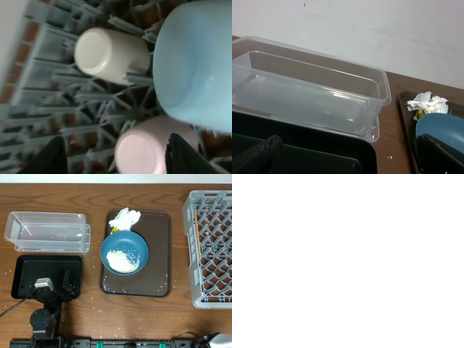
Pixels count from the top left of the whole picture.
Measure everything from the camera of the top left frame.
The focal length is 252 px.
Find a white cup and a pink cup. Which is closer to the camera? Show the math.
White cup: pixel (102, 52), depth: about 29.2 cm
Pink cup: pixel (146, 154), depth: about 24.2 cm
Comparison: 24.2 < 29.2
Closer to the camera: pink cup
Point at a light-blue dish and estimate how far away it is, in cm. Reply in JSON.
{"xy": [216, 66], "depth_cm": 17.4}
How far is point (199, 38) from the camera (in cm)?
18.6
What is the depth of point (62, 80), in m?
0.453
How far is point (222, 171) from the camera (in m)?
0.292
